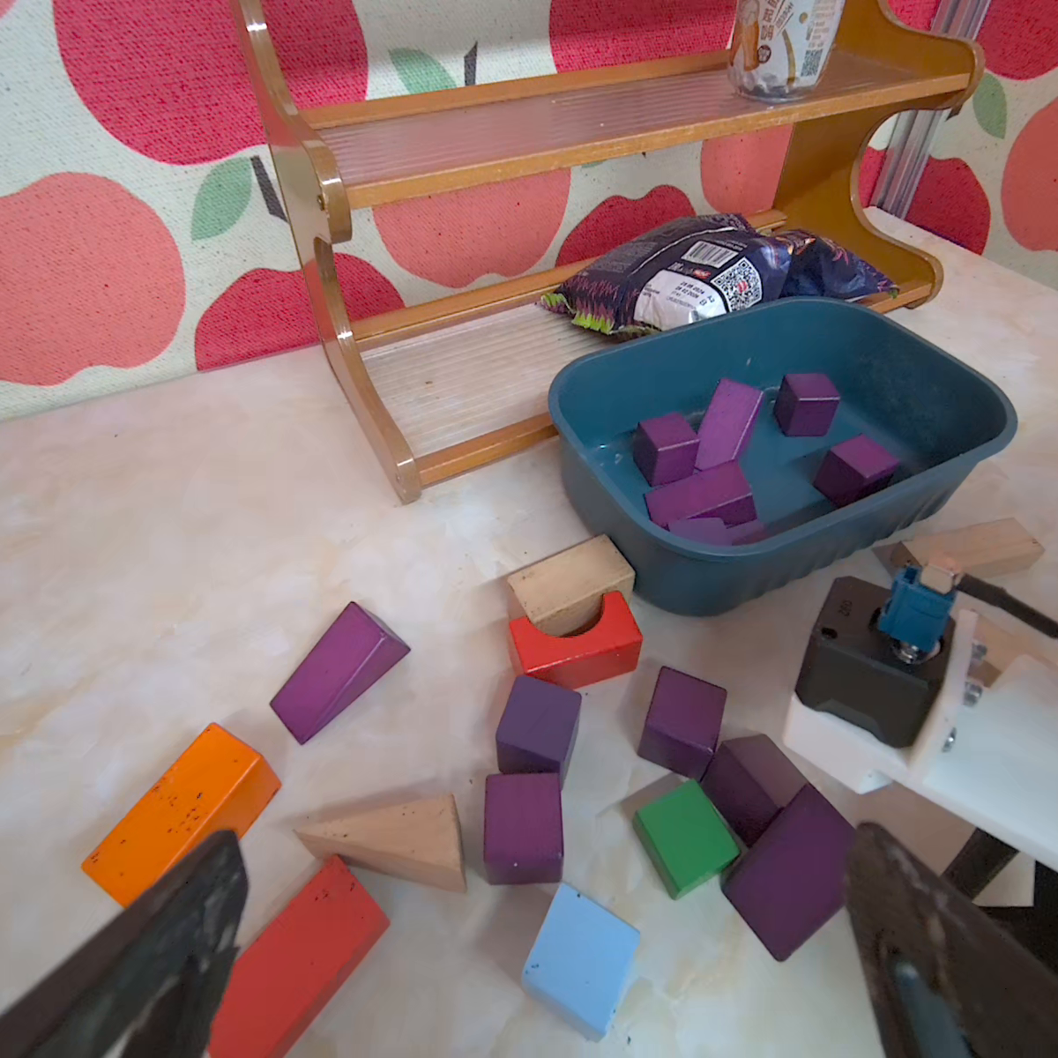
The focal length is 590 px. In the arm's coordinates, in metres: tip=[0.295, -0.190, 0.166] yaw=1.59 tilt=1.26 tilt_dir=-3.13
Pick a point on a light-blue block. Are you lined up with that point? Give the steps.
Light-blue block: pixel (586, 942)
Spot straight below the gripper: (536, 999)
Gap right in the picture ≈ 0.016 m
Gap up in the picture ≈ 0.014 m
Picture right, in the arm's axes = (cos(yaw), sin(yaw)) = (cos(1.59), sin(1.59)) = (-0.019, 1.000)
Picture up, in the arm's axes = (-sin(yaw), cos(yaw)) = (-1.000, -0.019)
Move = gap right * picture right + gap up * picture up = 0.016 * (-0.019, 1.000) + 0.014 * (-1.000, -0.019) = (-0.014, 0.016) m
Target = tip + move = (0.295, -0.190) + (-0.014, 0.016) = (0.281, -0.174) m
Length of the move = sqrt((-0.014)^2 + 0.016^2) = 0.021 m
Lined up (within 0.02 m)? 0.021 >= 0.02, so no
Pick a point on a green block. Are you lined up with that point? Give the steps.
Green block: pixel (681, 828)
Spot straight below the gripper: (536, 999)
Gap right in the picture ≈ 0.056 m
Gap up in the picture ≈ 0.052 m
Picture right, in the arm's axes = (cos(yaw), sin(yaw)) = (cos(1.59), sin(1.59)) = (-0.019, 1.000)
Picture up, in the arm's axes = (-sin(yaw), cos(yaw)) = (-1.000, -0.019)
Move = gap right * picture right + gap up * picture up = 0.056 * (-0.019, 1.000) + 0.052 * (-1.000, -0.019) = (-0.053, 0.055) m
Target = tip + move = (0.295, -0.190) + (-0.053, 0.055) = (0.242, -0.135) m
Length of the move = sqrt((-0.053)^2 + 0.055^2) = 0.076 m
Lined up (within 0.02 m)? 0.076 >= 0.02, so no
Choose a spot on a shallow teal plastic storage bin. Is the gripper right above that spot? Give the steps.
Shallow teal plastic storage bin: pixel (915, 398)
Spot straight below the gripper: (536, 999)
Gap right in the picture ≈ 0.239 m
Gap up in the picture ≈ 0.279 m
Picture right, in the arm's axes = (cos(yaw), sin(yaw)) = (cos(1.59), sin(1.59)) = (-0.019, 1.000)
Picture up, in the arm's axes = (-sin(yaw), cos(yaw)) = (-1.000, -0.019)
Move = gap right * picture right + gap up * picture up = 0.239 * (-0.019, 1.000) + 0.279 * (-1.000, -0.019) = (-0.284, 0.234) m
Target = tip + move = (0.295, -0.190) + (-0.284, 0.234) = (0.011, 0.044) m
Length of the move = sqrt((-0.284)^2 + 0.234^2) = 0.368 m
Lined up (within 0.02 m)? 0.368 >= 0.02, so no
